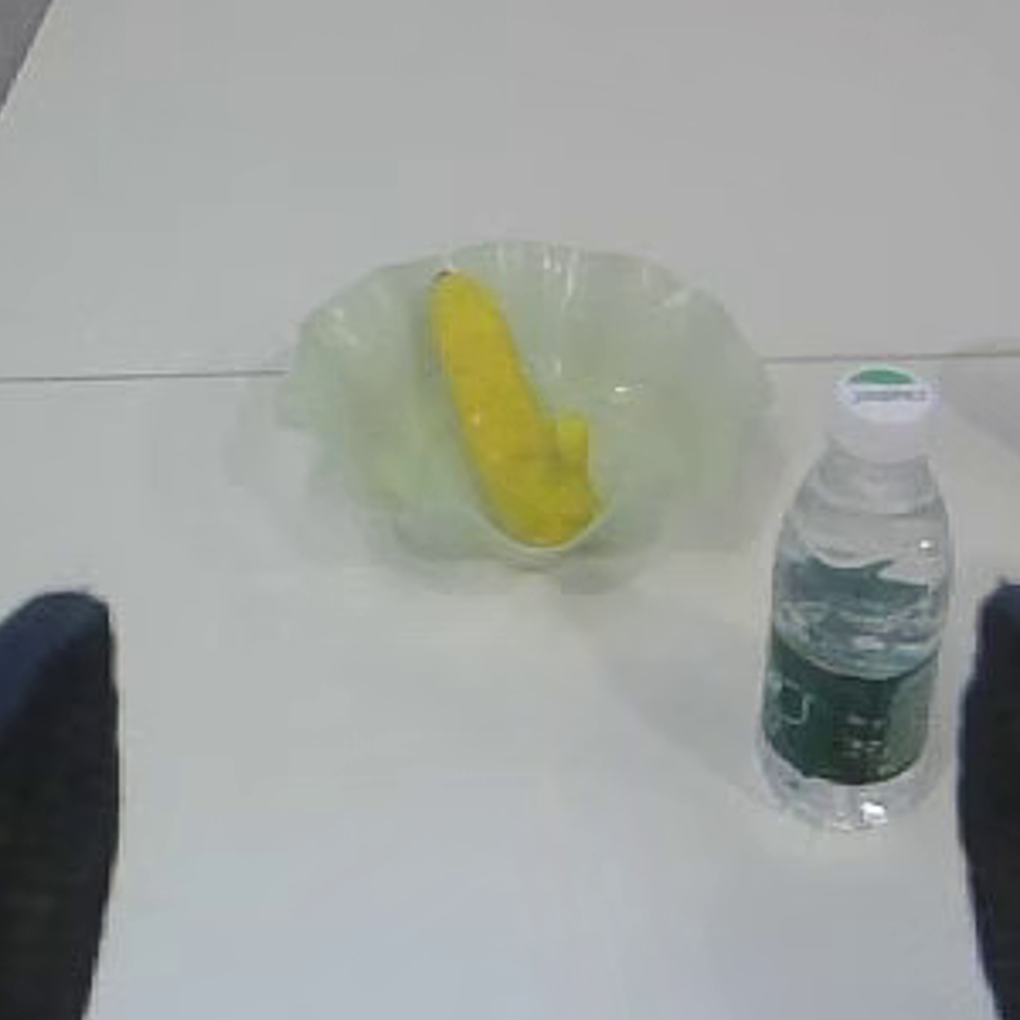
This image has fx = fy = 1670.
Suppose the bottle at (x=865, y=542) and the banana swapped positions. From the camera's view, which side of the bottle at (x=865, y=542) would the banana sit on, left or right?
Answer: Right
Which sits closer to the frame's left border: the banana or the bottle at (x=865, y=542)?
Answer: The banana
